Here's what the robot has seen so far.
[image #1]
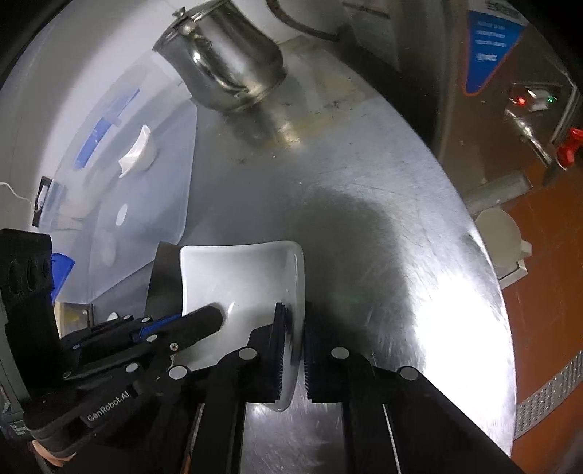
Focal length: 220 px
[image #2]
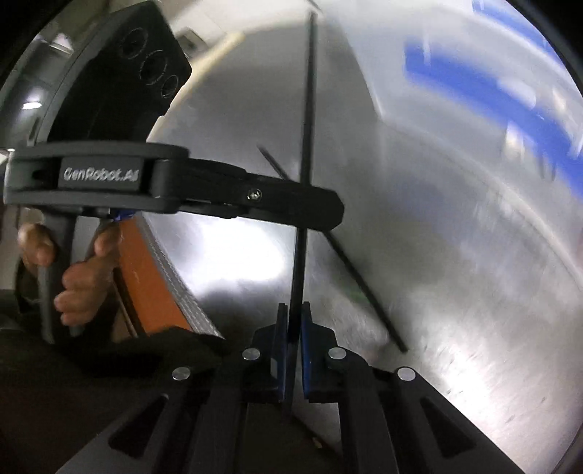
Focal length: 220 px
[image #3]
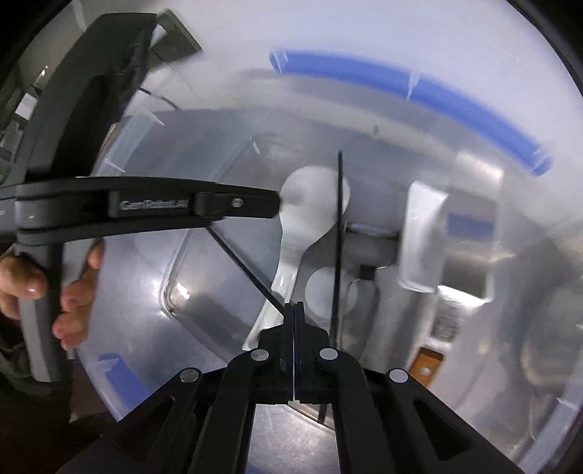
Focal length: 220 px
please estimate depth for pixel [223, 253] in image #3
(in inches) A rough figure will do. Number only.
11
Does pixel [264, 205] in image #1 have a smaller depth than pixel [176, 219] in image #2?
yes
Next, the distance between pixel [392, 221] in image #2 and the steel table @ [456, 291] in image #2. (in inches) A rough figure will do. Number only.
4
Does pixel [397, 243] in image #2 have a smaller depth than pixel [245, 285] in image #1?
no
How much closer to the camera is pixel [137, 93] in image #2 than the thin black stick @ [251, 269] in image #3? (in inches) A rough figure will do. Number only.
7
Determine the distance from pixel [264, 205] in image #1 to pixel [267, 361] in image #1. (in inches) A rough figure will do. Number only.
5
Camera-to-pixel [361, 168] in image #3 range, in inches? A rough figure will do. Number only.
10
